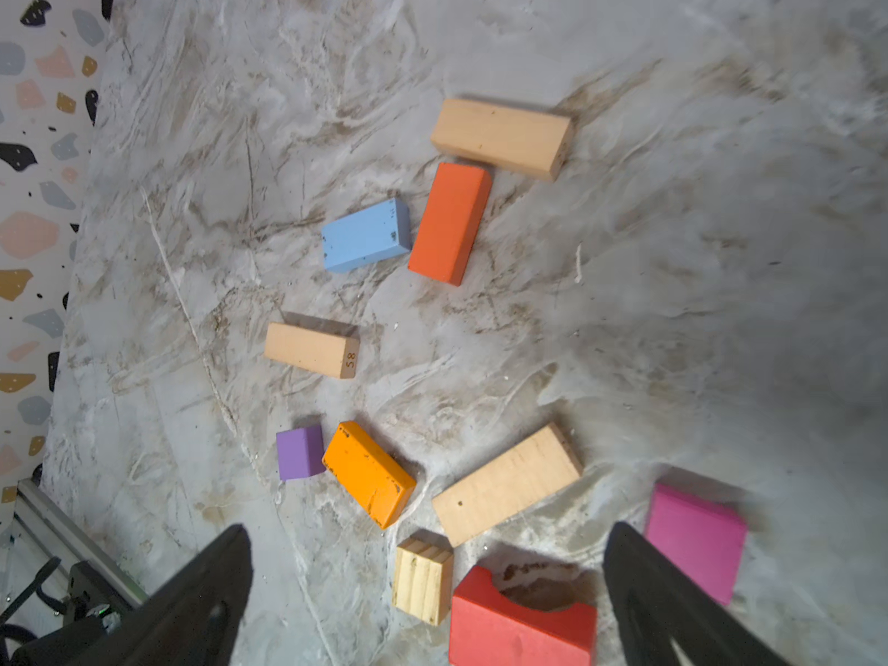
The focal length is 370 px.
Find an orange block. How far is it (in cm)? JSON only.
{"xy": [457, 202], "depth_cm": 20.6}
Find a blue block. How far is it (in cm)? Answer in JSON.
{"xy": [368, 237], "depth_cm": 23.4}
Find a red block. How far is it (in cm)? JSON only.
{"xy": [501, 634], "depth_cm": 16.2}
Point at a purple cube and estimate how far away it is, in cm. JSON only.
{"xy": [298, 442], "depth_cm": 24.9}
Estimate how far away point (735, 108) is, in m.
0.16
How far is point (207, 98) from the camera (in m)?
0.36
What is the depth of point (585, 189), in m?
0.19
